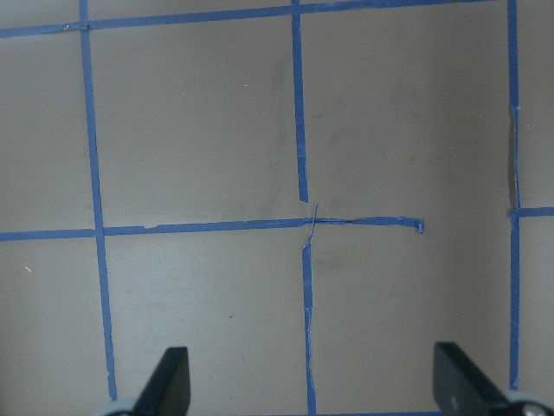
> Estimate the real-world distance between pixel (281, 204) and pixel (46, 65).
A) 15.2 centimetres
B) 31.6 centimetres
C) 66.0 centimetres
B)
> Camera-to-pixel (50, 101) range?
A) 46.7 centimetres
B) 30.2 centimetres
A)
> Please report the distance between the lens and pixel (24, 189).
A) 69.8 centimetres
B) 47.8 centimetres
B)
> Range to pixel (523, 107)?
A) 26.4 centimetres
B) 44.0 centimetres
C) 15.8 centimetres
B)
